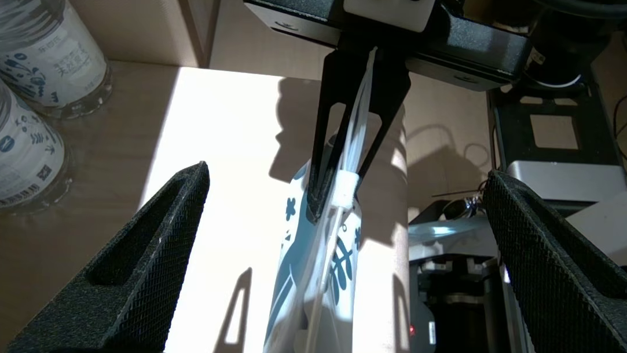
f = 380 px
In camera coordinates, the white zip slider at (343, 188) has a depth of 12 centimeters.
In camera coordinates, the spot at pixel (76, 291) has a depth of 7 centimeters.
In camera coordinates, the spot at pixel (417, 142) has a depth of 123 centimeters.
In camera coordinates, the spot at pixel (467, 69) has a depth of 14 centimeters.
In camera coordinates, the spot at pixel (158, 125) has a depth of 31 centimeters.
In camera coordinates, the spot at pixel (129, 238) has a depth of 8 centimeters.
